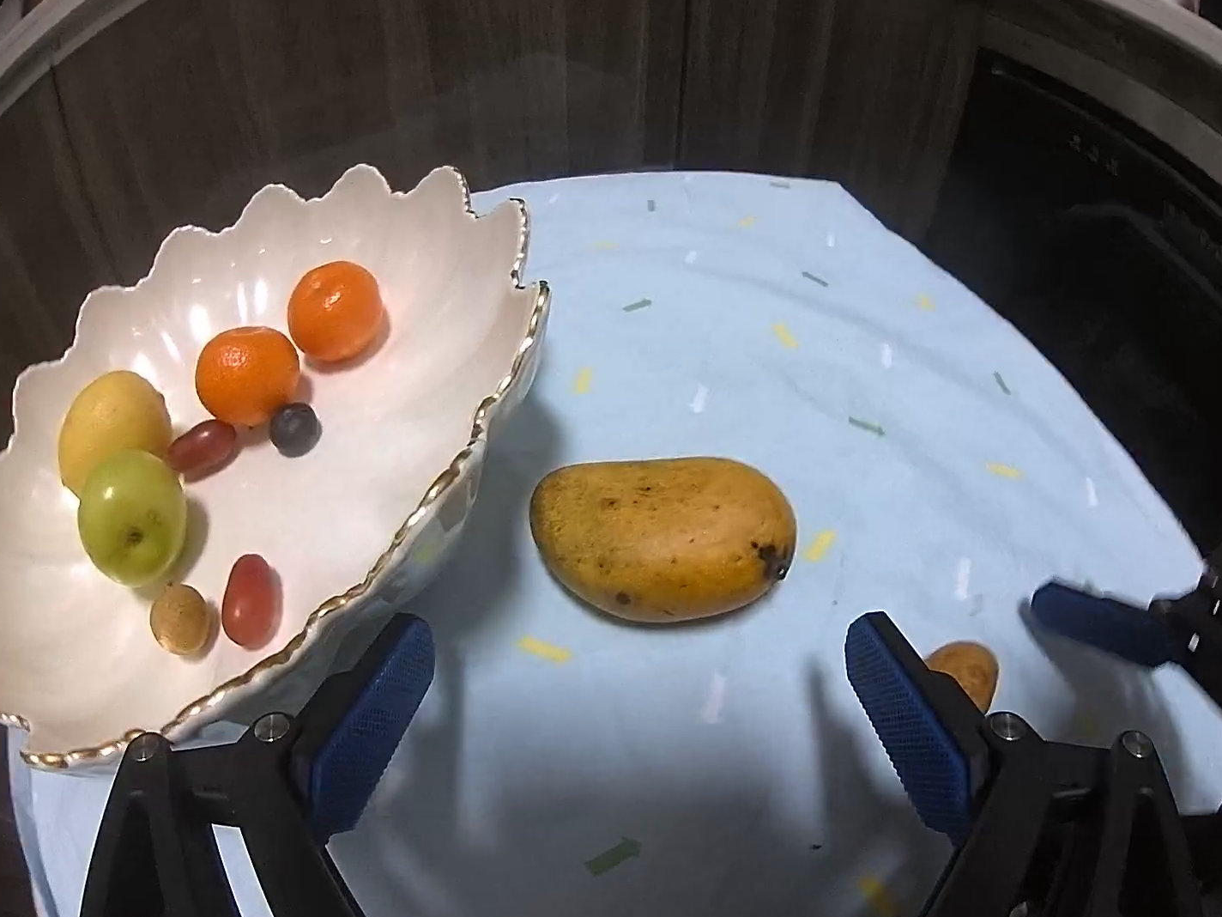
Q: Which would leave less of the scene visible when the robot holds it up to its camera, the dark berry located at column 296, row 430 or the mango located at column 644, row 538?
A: the mango
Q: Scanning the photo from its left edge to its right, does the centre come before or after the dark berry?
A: after
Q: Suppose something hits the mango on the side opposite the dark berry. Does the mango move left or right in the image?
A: left
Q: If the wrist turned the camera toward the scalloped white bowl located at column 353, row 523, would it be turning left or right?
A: left
